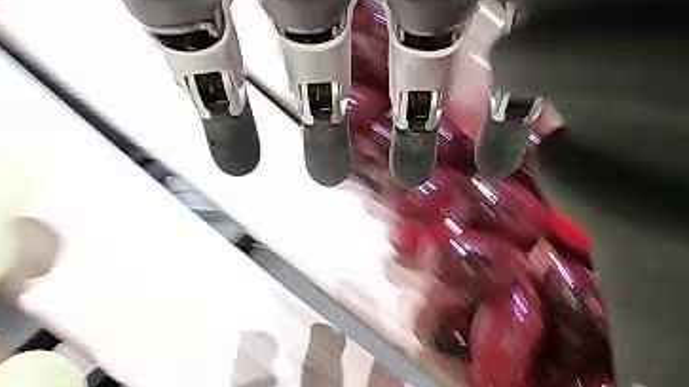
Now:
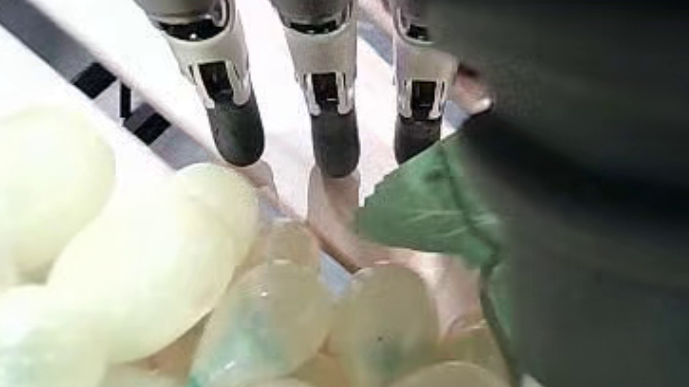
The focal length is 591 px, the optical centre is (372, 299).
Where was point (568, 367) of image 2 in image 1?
on the gripper
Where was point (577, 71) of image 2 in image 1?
on the gripper
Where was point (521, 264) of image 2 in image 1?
on the gripper
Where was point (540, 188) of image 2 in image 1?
on the gripper
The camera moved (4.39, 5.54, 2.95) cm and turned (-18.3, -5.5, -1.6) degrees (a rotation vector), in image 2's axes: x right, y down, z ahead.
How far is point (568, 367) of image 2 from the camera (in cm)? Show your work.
Same point in image 1: it moves with the camera, so can't triangulate
Estimated depth ≈ 6.7 cm
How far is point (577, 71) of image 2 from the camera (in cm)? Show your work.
Same point in image 1: it moves with the camera, so can't triangulate
Estimated depth ≈ 4.9 cm
